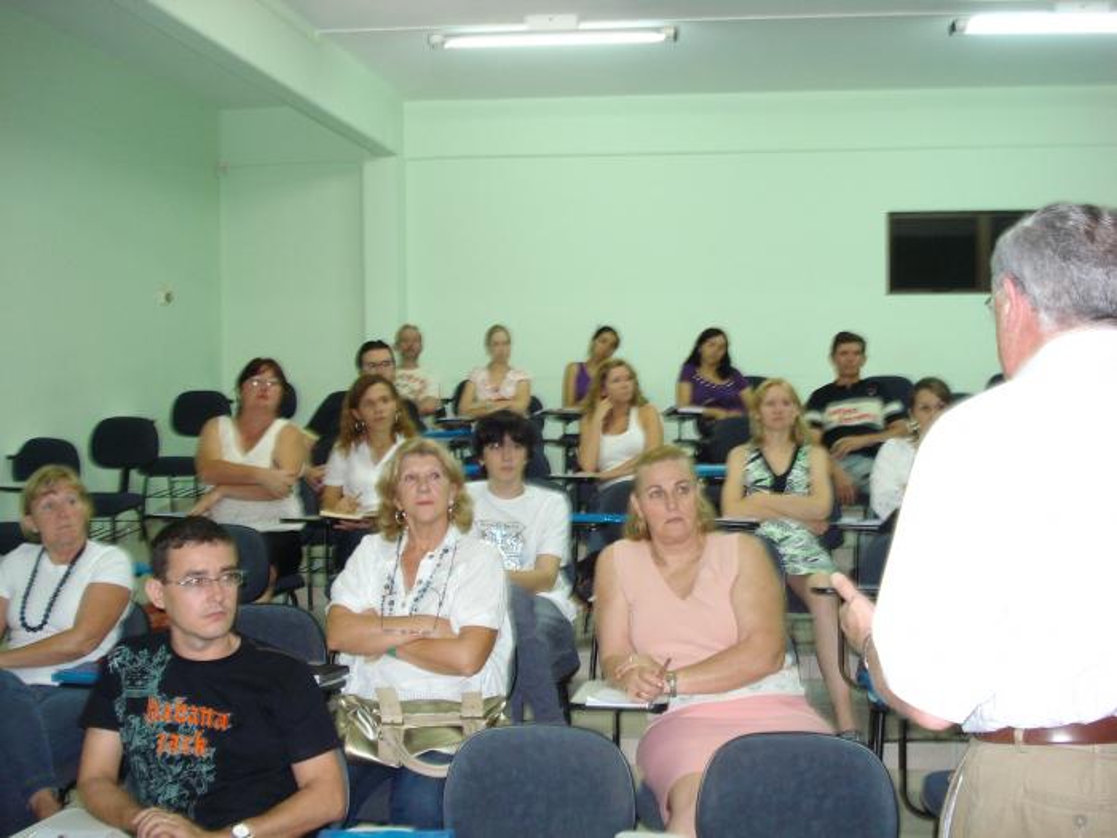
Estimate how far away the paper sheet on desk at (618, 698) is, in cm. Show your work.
Edges: (573, 696), (668, 702)
True span ~ 22.2 cm
Apparent span = sqrt((668 - 573)**2 + (702 - 696)**2) = 95 px
Focal length ~ 1180 px
Distance = focal length * true span / apparent span = 1180 * 22.2 / 95 = 275.7 cm
